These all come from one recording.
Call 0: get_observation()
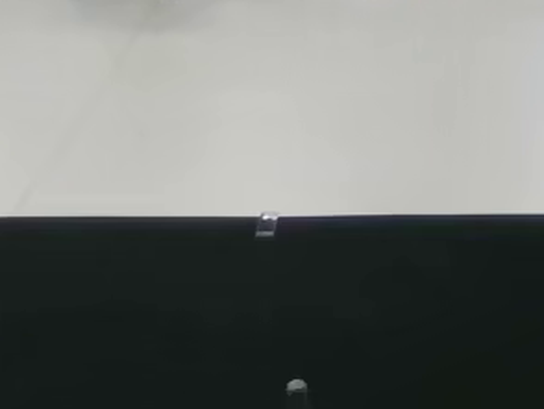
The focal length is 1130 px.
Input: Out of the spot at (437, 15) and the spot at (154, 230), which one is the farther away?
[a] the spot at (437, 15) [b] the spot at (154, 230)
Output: a
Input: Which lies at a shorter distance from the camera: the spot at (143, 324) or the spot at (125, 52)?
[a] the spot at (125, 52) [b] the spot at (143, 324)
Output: b
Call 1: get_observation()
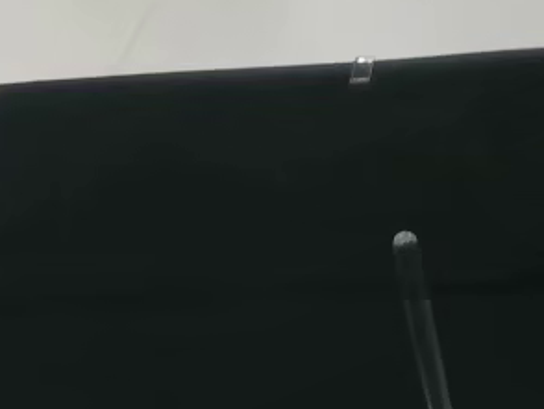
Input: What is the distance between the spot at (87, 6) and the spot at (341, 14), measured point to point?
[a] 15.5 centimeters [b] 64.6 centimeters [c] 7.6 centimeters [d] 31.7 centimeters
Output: b
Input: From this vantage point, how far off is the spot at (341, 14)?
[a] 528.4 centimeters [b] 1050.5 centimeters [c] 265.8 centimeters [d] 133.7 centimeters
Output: c
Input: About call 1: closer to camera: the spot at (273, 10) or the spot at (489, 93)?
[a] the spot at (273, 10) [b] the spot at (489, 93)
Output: b
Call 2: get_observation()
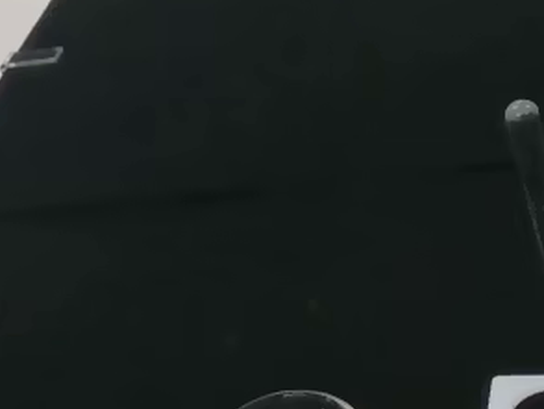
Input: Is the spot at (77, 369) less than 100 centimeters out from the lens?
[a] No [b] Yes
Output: b
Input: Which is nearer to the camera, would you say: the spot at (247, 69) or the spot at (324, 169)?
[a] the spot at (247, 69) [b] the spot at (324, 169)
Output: b
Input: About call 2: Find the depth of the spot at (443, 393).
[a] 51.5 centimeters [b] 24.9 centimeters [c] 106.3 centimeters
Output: a
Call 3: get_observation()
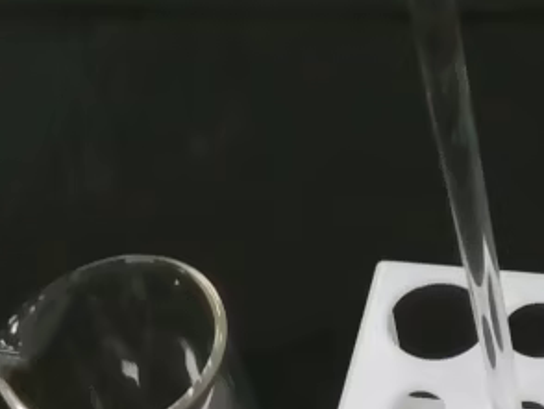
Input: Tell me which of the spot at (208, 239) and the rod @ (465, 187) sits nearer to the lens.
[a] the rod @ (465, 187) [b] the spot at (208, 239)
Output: a
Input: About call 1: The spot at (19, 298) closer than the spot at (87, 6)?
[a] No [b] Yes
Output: b
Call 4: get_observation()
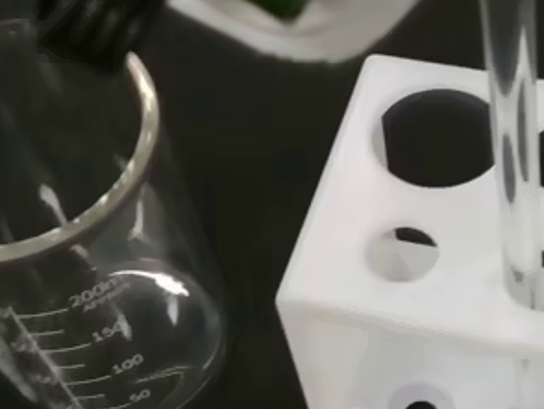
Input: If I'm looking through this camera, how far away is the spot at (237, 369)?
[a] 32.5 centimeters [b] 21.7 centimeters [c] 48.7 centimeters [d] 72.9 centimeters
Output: a
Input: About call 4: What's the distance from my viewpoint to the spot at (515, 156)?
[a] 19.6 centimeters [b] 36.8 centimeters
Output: a
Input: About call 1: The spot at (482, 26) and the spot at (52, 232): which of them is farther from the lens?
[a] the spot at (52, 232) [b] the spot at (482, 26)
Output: b
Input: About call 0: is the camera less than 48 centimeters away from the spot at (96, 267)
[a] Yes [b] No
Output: b
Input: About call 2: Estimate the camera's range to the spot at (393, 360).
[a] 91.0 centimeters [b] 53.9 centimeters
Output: b
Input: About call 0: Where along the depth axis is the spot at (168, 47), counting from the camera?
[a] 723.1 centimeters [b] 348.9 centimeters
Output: b
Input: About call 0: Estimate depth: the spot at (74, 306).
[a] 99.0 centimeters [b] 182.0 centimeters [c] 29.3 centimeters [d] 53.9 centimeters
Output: a
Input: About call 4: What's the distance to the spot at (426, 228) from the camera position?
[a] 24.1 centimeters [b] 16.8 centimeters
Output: a
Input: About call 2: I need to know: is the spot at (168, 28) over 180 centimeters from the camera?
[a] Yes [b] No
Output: b
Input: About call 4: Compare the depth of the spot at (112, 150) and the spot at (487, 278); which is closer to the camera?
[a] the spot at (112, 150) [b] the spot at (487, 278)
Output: b
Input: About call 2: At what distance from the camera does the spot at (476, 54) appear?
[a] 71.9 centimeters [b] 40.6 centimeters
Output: a
